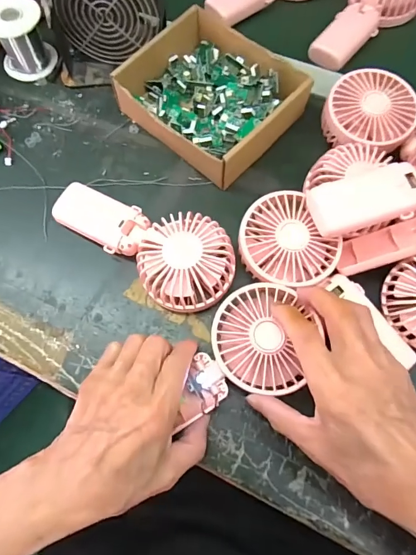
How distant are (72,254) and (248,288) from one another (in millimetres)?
182

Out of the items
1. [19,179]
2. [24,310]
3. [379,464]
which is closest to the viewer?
[379,464]

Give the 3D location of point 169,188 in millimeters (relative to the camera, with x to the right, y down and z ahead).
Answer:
(-41, -94, 395)

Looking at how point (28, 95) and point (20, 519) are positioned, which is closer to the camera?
point (20, 519)

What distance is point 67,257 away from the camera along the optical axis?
0.376 meters

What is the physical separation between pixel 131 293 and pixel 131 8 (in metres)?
0.296

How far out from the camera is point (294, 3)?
493mm

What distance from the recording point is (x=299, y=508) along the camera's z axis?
0.310 metres

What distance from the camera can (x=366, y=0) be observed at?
0.453 metres

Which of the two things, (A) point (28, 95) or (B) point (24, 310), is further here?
(A) point (28, 95)

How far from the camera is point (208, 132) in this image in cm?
38.8

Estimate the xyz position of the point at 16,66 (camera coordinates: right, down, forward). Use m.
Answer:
(-0.234, -0.258, 0.440)

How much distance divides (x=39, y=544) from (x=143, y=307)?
18.7 centimetres

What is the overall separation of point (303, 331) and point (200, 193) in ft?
0.649

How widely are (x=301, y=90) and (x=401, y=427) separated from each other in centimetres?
31.1

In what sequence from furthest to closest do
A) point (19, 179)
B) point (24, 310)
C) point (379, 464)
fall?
point (19, 179) → point (24, 310) → point (379, 464)

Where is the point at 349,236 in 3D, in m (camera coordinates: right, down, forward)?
(0.135, -0.040, 0.367)

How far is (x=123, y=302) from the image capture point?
14.22 inches

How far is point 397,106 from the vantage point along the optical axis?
37.7cm

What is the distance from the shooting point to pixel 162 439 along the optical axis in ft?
0.874

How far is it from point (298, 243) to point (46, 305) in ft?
0.788

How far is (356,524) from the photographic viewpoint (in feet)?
1.017

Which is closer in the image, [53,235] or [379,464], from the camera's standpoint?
[379,464]
